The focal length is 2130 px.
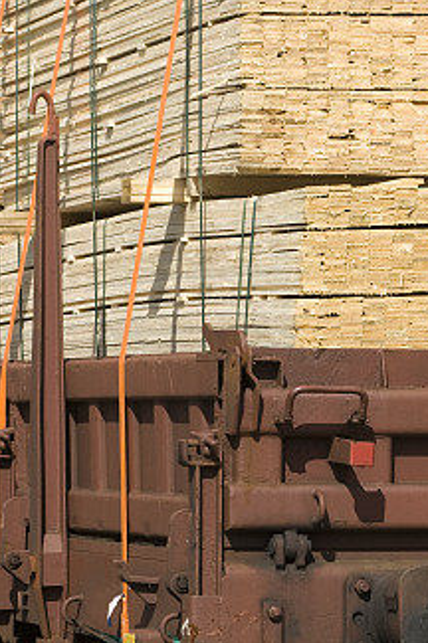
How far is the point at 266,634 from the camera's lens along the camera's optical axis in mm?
6158

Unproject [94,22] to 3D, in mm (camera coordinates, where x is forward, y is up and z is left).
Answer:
(8366, 1166, 468)

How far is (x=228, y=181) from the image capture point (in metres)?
7.56

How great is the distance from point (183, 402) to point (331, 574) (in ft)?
2.64

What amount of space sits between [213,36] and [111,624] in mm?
2118

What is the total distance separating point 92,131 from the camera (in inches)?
328

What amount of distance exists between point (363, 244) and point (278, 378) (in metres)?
0.85

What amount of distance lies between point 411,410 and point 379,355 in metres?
0.21

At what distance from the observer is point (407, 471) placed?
6.43 metres

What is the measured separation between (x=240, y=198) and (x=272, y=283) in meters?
0.41

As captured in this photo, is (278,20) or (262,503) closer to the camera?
(262,503)

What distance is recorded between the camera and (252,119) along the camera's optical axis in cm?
734

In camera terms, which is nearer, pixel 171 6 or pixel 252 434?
pixel 252 434

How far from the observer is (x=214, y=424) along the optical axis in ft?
21.1

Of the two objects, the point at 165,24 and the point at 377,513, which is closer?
the point at 377,513

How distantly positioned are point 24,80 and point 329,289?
245 centimetres

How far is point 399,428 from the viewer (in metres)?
6.38

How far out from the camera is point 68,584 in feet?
24.6

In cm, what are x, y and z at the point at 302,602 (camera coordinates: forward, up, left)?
(620, -82, -26)

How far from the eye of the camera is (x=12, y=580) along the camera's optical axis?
25.7 feet

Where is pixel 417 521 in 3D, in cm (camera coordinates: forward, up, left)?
(637, -60, -61)
